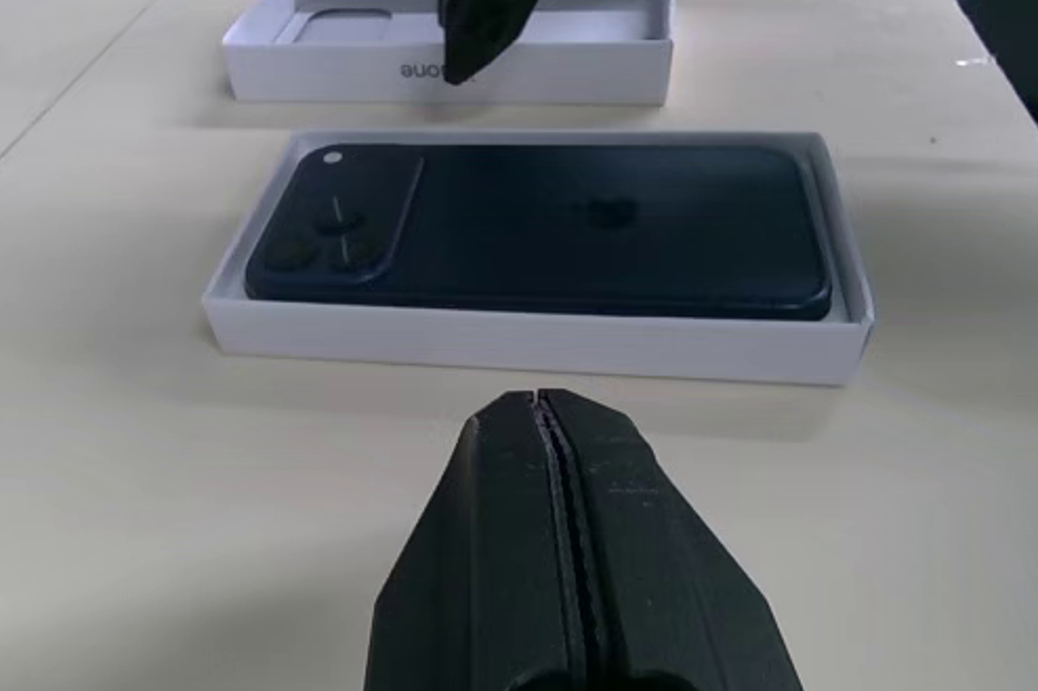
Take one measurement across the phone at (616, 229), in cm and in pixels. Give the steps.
Actual size ≈ 15.4 cm
Endpoints: (269, 221), (821, 234)
Size in pixels = √((821 − 269)² + (234 − 221)²) = 552 px
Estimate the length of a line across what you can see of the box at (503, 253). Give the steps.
Actual size ≈ 17.3 cm
Endpoints: (230, 249), (861, 260)
Size in pixels = √((861 − 230)² + (260 − 249)²) = 631 px
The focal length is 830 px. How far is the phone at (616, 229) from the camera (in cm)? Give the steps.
Distance from the camera = focal length × actual size / size in pixels = 830 × 15.4 / 552 = 23.2 cm
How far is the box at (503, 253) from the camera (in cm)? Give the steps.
Distance from the camera = focal length × actual size / size in pixels = 830 × 17.3 / 631 = 22.8 cm
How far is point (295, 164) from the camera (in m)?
0.28
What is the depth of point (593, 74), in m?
0.31
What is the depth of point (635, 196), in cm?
23.8
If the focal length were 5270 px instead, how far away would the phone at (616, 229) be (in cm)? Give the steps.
Distance from the camera = focal length × actual size / size in pixels = 5270 × 15.4 / 552 = 147.0 cm
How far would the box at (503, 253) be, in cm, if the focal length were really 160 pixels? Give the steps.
Distance from the camera = focal length × actual size / size in pixels = 160 × 17.3 / 631 = 4.4 cm
